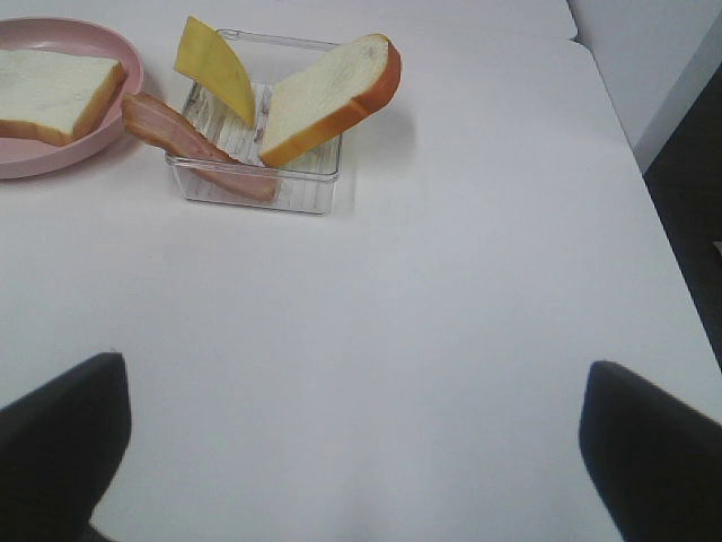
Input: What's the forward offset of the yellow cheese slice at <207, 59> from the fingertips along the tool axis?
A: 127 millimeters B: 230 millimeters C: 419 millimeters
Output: C
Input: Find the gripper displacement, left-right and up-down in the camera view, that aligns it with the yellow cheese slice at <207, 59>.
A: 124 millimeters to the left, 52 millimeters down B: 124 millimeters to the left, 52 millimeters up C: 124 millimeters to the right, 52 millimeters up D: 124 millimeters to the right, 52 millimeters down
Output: B
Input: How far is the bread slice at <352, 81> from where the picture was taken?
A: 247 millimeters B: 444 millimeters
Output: B
